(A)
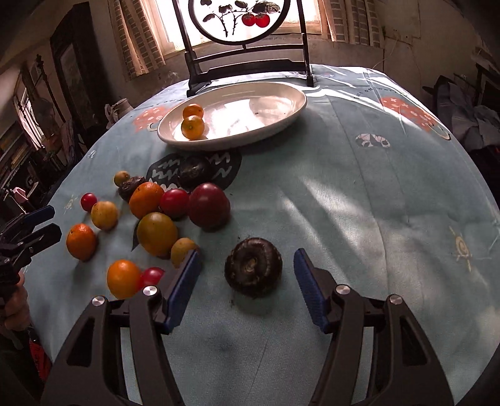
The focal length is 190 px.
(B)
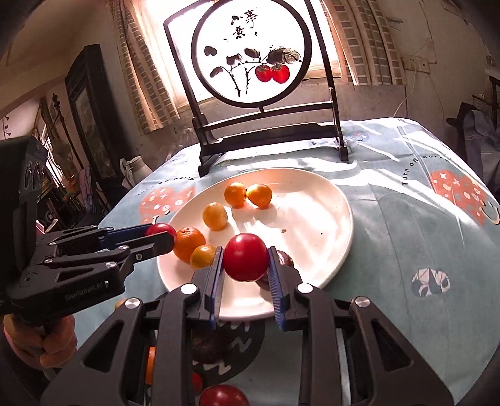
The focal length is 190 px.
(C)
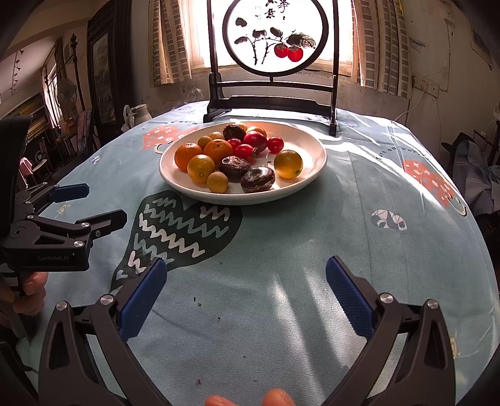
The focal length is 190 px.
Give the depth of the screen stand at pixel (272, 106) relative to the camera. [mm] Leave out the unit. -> 488
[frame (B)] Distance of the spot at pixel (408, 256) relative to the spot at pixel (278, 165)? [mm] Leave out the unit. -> 299
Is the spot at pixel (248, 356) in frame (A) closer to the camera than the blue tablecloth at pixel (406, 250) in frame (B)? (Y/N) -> Y
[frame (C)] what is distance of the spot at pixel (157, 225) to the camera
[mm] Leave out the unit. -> 215
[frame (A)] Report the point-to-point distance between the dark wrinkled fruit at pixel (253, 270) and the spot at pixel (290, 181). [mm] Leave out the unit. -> 106
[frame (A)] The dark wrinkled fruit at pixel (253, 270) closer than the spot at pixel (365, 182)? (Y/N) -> Y
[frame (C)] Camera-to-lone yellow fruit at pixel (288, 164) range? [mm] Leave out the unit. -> 238
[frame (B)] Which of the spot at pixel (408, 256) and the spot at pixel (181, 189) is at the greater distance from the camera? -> spot at pixel (181, 189)
